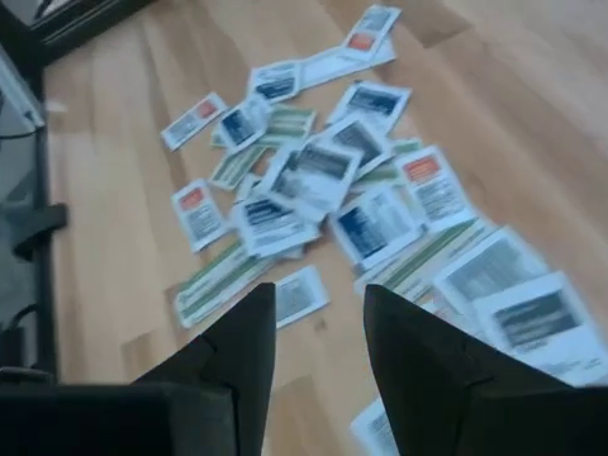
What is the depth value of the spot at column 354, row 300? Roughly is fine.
roughly 259 mm
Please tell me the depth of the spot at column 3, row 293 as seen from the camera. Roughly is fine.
roughly 1482 mm
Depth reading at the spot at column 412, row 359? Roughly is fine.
roughly 77 mm
